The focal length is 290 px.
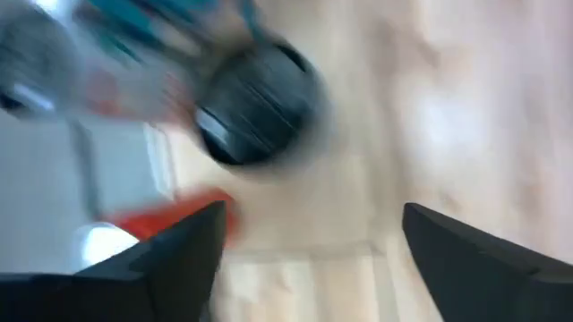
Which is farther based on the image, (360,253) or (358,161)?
(360,253)

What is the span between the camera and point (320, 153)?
0.263 metres

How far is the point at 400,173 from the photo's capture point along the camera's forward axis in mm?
290

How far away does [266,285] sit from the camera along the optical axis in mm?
334

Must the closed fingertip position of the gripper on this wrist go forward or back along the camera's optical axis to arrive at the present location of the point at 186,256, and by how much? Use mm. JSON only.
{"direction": "back", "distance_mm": 36}

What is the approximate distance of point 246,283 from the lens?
1.113 feet

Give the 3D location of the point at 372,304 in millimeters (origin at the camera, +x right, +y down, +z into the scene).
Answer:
(89, 150, 307)

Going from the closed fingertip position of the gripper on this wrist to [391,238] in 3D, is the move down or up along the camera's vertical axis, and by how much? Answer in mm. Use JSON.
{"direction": "down", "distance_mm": 58}

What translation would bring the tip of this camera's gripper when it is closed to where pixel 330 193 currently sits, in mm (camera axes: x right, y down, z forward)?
(28, 8, 153)

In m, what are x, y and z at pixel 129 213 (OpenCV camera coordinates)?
(-0.106, 0.033, 0.192)

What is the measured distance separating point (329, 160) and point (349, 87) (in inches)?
2.63

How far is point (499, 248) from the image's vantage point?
2.69 inches

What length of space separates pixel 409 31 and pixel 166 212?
270mm

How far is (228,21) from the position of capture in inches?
8.69

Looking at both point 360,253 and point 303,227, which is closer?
point 303,227

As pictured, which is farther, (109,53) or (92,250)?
(92,250)

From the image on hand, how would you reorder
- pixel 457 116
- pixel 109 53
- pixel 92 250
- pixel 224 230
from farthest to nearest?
pixel 457 116 > pixel 92 250 > pixel 109 53 > pixel 224 230

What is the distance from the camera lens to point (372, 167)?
29.6 cm

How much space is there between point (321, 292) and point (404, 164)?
0.165 m

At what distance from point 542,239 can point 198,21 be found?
1.147 ft

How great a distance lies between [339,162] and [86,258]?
0.657 ft

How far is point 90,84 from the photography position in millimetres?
144

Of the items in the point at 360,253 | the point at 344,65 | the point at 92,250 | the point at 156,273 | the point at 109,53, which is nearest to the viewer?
the point at 156,273

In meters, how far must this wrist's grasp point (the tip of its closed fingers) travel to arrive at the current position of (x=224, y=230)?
0.034

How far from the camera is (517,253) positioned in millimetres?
66

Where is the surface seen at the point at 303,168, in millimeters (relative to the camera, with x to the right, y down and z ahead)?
(14, 4, 267)
